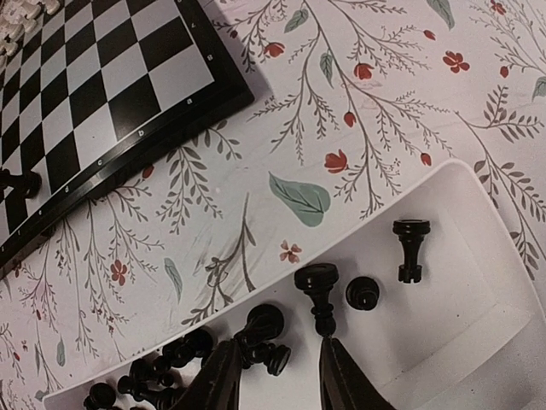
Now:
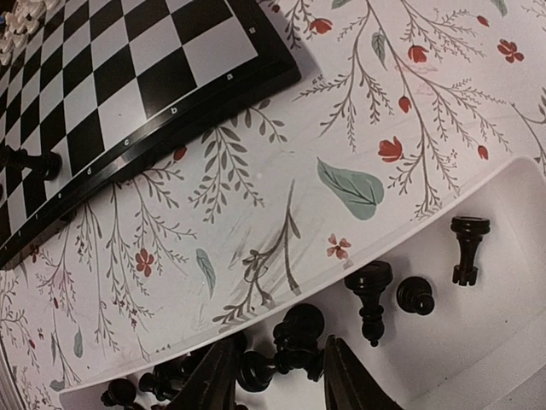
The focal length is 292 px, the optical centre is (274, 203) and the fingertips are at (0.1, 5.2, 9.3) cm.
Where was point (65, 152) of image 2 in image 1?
[44, 171]
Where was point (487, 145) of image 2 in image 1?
[430, 152]
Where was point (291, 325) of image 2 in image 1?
[251, 324]
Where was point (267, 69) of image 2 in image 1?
[222, 93]
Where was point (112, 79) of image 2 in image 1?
[86, 103]
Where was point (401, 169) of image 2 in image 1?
[346, 179]
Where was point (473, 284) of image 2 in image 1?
[419, 282]
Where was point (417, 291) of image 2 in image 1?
[362, 289]
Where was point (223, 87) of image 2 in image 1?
[184, 111]
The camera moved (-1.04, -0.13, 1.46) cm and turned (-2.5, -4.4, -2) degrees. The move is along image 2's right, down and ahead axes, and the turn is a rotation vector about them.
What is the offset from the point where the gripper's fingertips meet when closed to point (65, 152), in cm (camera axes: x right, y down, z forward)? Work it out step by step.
In image 1: (44, 171)
Lens distortion: too large to triangulate
Depth by eye ≈ 14.9 cm
Right of the camera ≈ -13.2 cm
Down from the camera ≈ -3.2 cm
Offset = (right, down, depth) - fingertips = (-13.2, -3.2, 14.9) - (0.1, 5.2, 9.3) = (-13.3, -8.4, 5.6) cm
If I closed now, would that point be between the fingertips? no
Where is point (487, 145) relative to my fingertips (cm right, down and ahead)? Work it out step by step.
In image 1: (430, 152)
Lens distortion: too large to triangulate
Depth by eye ≈ 11.0 cm
Right of the camera ≈ 10.0 cm
Down from the camera ≈ -2.7 cm
Offset = (right, down, depth) - fingertips = (10.0, -2.7, 11.0) - (0.1, 5.2, 9.3) = (9.9, -7.9, 1.7) cm
If I closed now, would that point be between the fingertips? no
